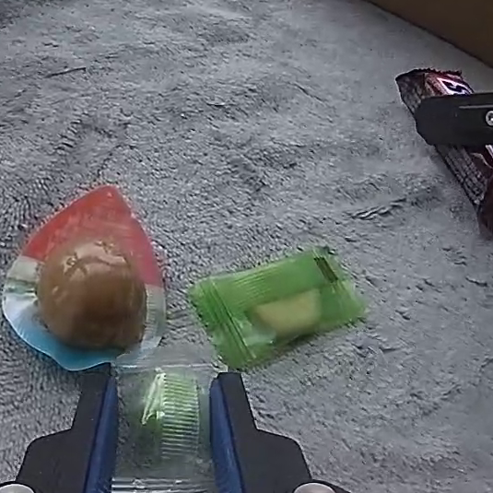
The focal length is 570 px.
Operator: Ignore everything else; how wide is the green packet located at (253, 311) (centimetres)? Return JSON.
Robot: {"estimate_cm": 2.2}
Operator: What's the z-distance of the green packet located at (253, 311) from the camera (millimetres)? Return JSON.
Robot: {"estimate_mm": 142}
